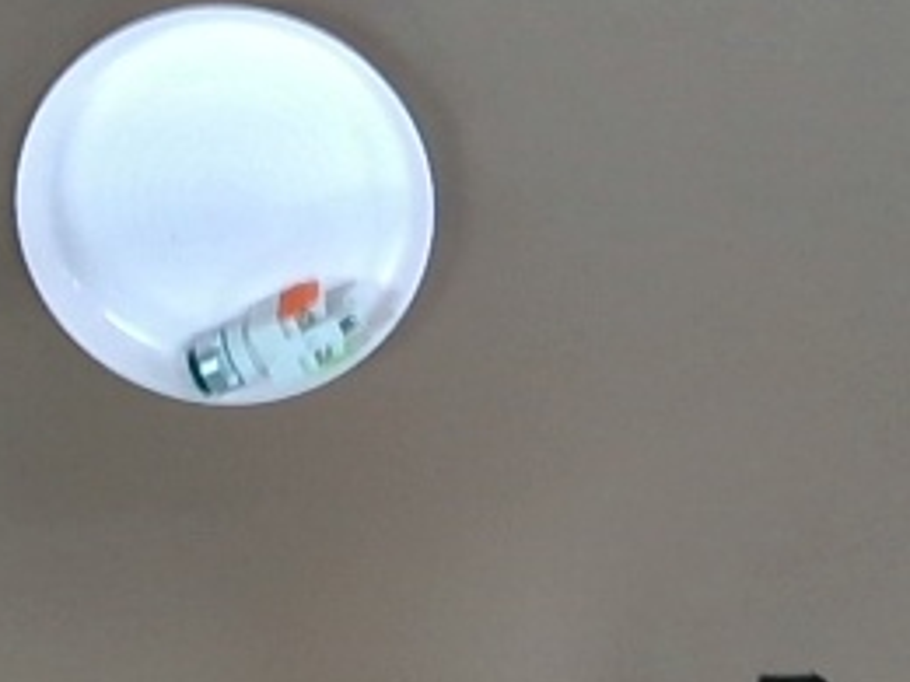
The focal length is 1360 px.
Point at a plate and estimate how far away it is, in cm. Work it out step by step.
Location: (218, 155)
Edges: (19, 206), (432, 206)
Size in pixels = 432 − 19 = 413 px
True size ≈ 18.3 cm
Depth = focal length × true size ÷ size in pixels = 1360 × 18.3 ÷ 413 = 60.3 cm
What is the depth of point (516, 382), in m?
0.655
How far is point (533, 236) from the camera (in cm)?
63.4
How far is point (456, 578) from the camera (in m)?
0.686
